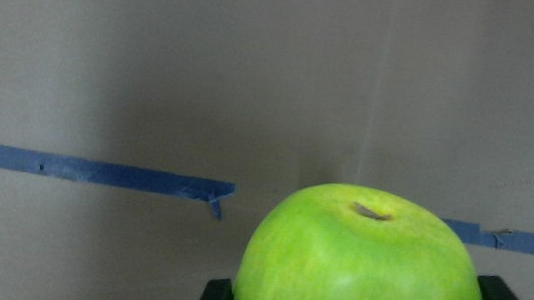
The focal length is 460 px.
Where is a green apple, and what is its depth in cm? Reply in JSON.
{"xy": [354, 277], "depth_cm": 12.9}
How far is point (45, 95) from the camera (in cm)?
18.9
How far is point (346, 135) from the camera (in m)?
0.197
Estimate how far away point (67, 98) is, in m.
0.189
